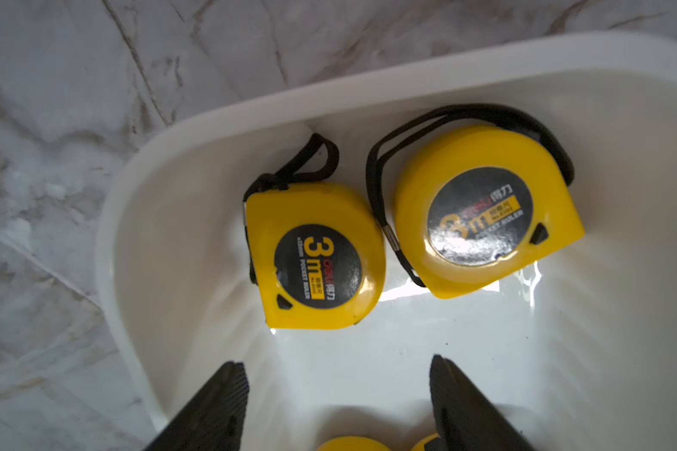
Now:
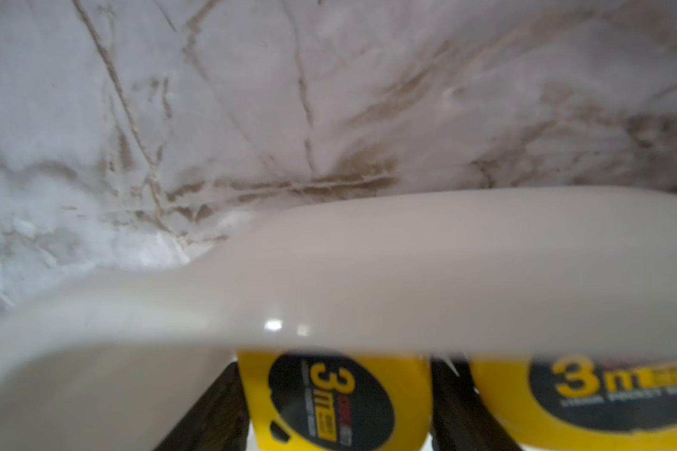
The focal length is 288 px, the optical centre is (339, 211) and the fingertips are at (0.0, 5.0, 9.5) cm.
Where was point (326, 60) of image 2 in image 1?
[293, 37]
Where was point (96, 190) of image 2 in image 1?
[120, 150]
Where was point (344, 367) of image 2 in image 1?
[326, 236]
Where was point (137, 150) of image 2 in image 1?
[155, 114]
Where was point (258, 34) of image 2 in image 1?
[245, 21]
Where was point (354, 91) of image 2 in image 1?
[314, 57]
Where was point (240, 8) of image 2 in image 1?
[231, 3]
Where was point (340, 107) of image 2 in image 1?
[305, 69]
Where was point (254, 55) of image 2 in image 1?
[243, 36]
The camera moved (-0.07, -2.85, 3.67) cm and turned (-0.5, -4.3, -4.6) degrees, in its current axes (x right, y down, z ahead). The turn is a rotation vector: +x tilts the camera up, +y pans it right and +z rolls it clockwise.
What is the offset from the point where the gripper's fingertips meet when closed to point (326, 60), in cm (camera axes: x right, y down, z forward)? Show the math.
In image 1: (293, 37)
Lens distortion: small, but non-square pixels can throw off triangulation
Depth ≈ 7.6 cm
Right of the camera ≈ -0.3 cm
Down from the camera ≈ -3.8 cm
Offset = (right, down, depth) − fingertips = (-0.3, -3.8, 7.6) − (0.0, 5.0, 9.5) = (-0.3, -8.8, -1.9) cm
Between the fingers? no
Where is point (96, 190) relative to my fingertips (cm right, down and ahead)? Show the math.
In image 1: (120, 150)
Lens distortion: small
With the camera's turn undone = (120, 150) rotated by (0.5, 4.3, 4.6) degrees = (157, 135)
Disparity in x = 157 − 96 = 61 px
Pixels from centre = 157 − 339 = -182 px
Depth = (focal length × move right − pixels from centre × move ahead) / disparity = (288 × (-0.07) − (-182) × 3.67) / 61 = (-20.16 − (-667.94)) / 61 = 647.78 / 61 = 10.6 cm
Right of the camera = (x − centre x) × depth / focal length = (96 − 339) × 10.6 / 288 = -8.9 cm
Down from the camera = (y − centre y) × depth / focal length = (190 − 211) × 10.6 / 288 = -0.8 cm
Offset = (right, down, depth) − fingertips = (-8.9, -0.8, 10.6) − (0.0, 5.0, 9.5) = (-8.9, -5.8, 1.1) cm
Between the fingers? no
